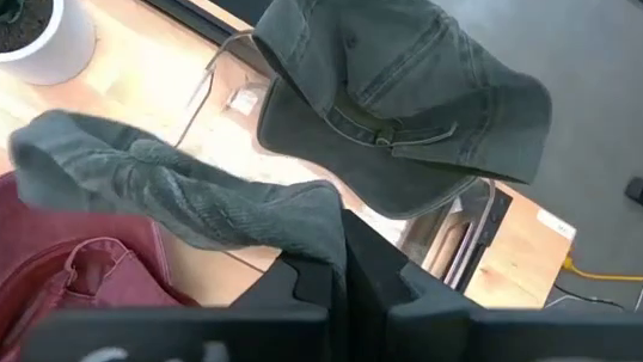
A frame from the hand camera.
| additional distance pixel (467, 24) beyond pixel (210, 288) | 101.1 cm |
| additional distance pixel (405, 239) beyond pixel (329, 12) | 16.6 cm |
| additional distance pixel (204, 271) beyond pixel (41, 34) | 9.0 cm |
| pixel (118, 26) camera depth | 37.1 cm |
